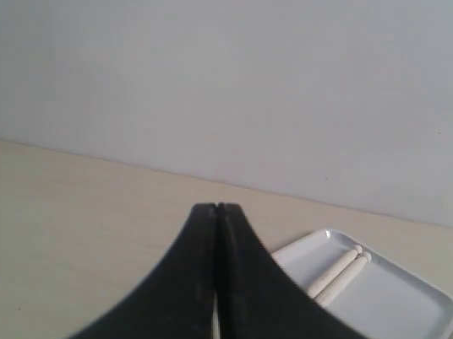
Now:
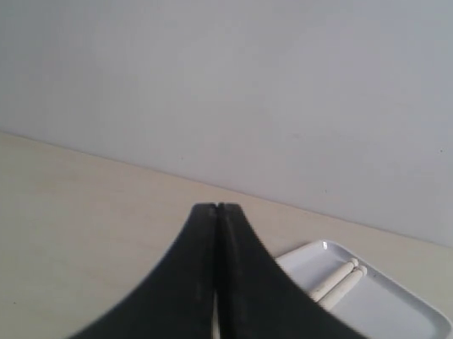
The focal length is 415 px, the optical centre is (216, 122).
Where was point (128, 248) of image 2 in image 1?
[130, 248]
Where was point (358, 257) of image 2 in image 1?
[362, 244]
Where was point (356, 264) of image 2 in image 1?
[360, 251]
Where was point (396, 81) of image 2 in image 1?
[390, 66]
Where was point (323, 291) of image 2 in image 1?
[327, 279]
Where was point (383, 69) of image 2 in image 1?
[376, 55]
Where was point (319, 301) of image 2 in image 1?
[323, 291]
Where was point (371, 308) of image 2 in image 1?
[377, 293]
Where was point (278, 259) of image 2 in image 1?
[281, 251]
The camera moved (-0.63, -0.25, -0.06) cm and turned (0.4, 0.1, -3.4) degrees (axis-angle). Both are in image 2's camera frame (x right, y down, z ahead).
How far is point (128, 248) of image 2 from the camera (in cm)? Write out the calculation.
Match in image 1: (130, 248)
Lens distortion: small
Without the rotation = (130, 248) rotated by (-0.4, -0.1, 3.4) degrees = (122, 246)
Shift in x = 122 − 128 = -6 px, too small to triangulate
Depth ≈ 49.7 cm
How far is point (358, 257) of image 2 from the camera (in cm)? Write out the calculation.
Match in image 1: (362, 244)
Lens distortion: small
Without the rotation = (362, 244) rotated by (-0.4, -0.1, 3.4) degrees = (354, 256)
Shift in x = 354 − 358 = -4 px, too small to triangulate
Depth ≈ 60.1 cm
